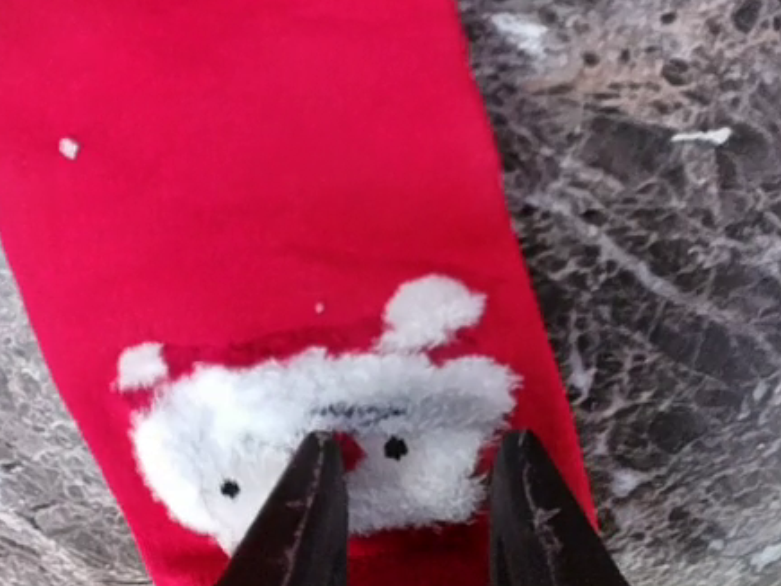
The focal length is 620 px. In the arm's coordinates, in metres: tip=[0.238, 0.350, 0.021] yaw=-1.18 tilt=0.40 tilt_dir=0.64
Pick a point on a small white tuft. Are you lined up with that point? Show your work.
Small white tuft: at (142, 369)
Spot straight below the gripper: (426, 444)
Gap right in the image ≈ -0.044 m
Gap up in the image ≈ 0.008 m
Image right, in the arm's axes = (cos(yaw), sin(yaw)) = (cos(-1.18), sin(-1.18)) = (0.381, -0.925)
Image up, in the arm's axes = (-sin(yaw), cos(yaw)) = (0.925, 0.381)
Move = gap right × image right + gap up × image up = -0.044 × (0.381, -0.925) + 0.008 × (0.925, 0.381) = (-0.009, 0.044) m
New position = tip + move = (0.238, 0.350) + (-0.009, 0.044) = (0.229, 0.394) m
Length of the move = √((-0.009)² + 0.044²) = 0.045 m
Lined up (within 0.02 m)? 0.045 ≥ 0.02, so no
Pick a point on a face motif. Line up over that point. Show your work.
Face motif: at (219, 435)
Spot straight below the gripper: (426, 444)
Gap right in the image ≈ -0.032 m
Gap up in the image ≈ -0.002 m
Image right, in the arm's axes = (cos(yaw), sin(yaw)) = (cos(-1.18), sin(-1.18)) = (0.381, -0.925)
Image up, in the arm's axes = (-sin(yaw), cos(yaw)) = (0.925, 0.381)
Move = gap right × image right + gap up × image up = -0.032 × (0.381, -0.925) + (-0.002) × (0.925, 0.381) = (-0.014, 0.029) m
New position = tip + move = (0.238, 0.350) + (-0.014, 0.029) = (0.224, 0.379) m
Length of the move = √((-0.014)² + 0.029²) = 0.032 m
Lined up before moving (within 0.02 m)? 0.032 ≥ 0.02, so no
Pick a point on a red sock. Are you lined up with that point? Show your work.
Red sock: at (243, 171)
Spot straight below the gripper: (426, 444)
Gap right in the image ≈ -0.024 m
Gap up in the image ≈ 0.038 m
Image right, in the arm's axes = (cos(yaw), sin(yaw)) = (cos(-1.18), sin(-1.18)) = (0.381, -0.925)
Image up, in the arm's axes = (-sin(yaw), cos(yaw)) = (0.925, 0.381)
Move = gap right × image right + gap up × image up = -0.024 × (0.381, -0.925) + 0.038 × (0.925, 0.381) = (0.026, 0.037) m
New position = tip + move = (0.238, 0.350) + (0.026, 0.037) = (0.264, 0.387) m
Length of the move = √(0.026² + 0.037²) = 0.045 m
Lined up (within 0.02 m)? 0.045 ≥ 0.02, so no
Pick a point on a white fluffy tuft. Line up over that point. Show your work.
White fluffy tuft: at (429, 310)
Spot straight below the gripper: (426, 444)
Gap right in the image ≈ 0.001 m
Gap up in the image ≈ 0.020 m
Image right, in the arm's axes = (cos(yaw), sin(yaw)) = (cos(-1.18), sin(-1.18)) = (0.381, -0.925)
Image up, in the arm's axes = (-sin(yaw), cos(yaw)) = (0.925, 0.381)
Move = gap right × image right + gap up × image up = 0.001 × (0.381, -0.925) + 0.020 × (0.925, 0.381) = (0.019, 0.007) m
New position = tip + move = (0.238, 0.350) + (0.019, 0.007) = (0.257, 0.357) m
Length of the move = √(0.019² + 0.007²) = 0.02025 m
Lined up before moving (within 0.02 m)? 0.02025 ≥ 0.02, so no
